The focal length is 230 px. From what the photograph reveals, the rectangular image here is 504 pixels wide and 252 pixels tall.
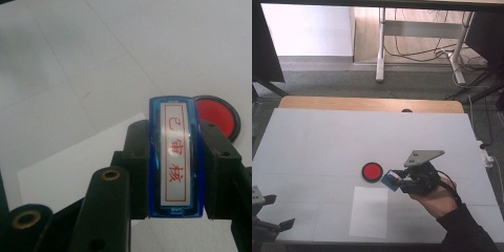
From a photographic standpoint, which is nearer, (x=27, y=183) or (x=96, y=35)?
(x=27, y=183)

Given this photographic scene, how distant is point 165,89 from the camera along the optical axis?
28.1cm

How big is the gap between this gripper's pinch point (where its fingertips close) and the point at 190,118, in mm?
22

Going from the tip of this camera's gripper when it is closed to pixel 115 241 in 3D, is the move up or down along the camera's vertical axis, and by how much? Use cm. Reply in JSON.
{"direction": "down", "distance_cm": 1.8}

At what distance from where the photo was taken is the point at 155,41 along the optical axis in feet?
1.089

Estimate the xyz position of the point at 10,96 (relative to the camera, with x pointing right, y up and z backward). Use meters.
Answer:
(-0.149, 0.039, -0.315)

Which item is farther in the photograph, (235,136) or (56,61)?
(56,61)

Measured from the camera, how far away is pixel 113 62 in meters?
0.321

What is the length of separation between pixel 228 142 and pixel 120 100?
0.210 m

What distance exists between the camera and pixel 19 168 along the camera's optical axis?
0.254m

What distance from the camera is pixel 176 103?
0.096 m

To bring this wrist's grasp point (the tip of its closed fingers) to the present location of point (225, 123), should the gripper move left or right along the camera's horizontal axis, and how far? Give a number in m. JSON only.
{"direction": "right", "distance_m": 0.082}

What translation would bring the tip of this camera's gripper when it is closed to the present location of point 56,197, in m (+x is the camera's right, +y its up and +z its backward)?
(-0.088, -0.064, -0.119)

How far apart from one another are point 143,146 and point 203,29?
0.311m

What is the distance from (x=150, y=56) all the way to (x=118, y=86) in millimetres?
68

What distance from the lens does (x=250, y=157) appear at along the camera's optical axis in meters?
0.217

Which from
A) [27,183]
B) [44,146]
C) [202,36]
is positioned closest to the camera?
[27,183]

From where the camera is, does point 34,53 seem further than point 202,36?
Yes

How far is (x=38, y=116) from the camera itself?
0.949 feet

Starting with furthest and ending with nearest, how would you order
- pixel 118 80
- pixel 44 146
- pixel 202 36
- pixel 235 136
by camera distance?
pixel 202 36 > pixel 118 80 > pixel 44 146 > pixel 235 136

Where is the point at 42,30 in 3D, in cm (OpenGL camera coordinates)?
(-13.3, 15.3, -38.3)

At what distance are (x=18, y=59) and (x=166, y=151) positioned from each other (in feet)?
1.099

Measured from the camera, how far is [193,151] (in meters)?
0.086

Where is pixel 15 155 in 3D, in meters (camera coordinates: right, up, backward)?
(-0.120, -0.033, -0.264)

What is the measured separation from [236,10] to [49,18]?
30.8 cm

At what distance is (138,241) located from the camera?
0.196 meters

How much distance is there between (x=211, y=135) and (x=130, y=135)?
0.032 metres
